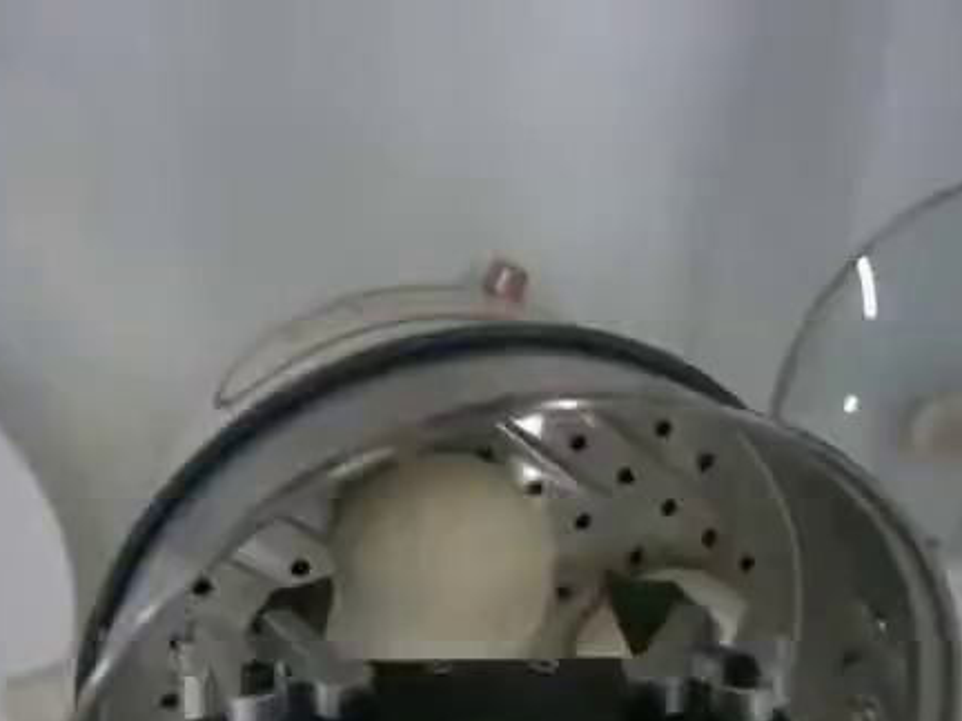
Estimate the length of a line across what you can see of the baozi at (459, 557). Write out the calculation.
Physical span: about 7.4 cm
Edge pixels: (332, 557), (557, 557)
Span in the image = 557 - 332 = 225 px
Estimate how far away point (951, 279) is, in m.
0.45
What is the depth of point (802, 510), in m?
0.28
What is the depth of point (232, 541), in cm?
17.2
